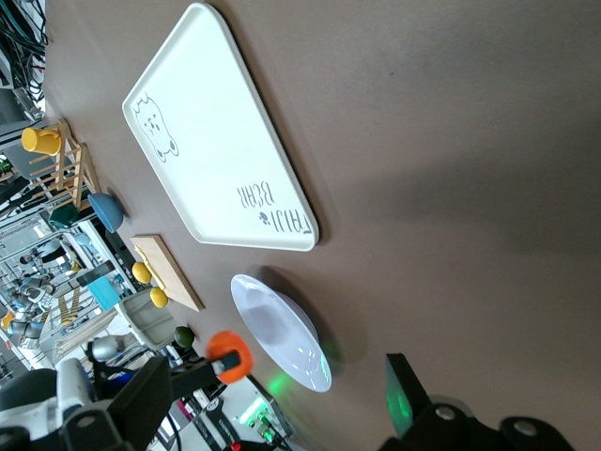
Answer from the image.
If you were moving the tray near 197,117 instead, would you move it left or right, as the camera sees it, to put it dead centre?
right
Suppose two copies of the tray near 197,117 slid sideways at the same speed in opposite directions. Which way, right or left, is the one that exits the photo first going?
left
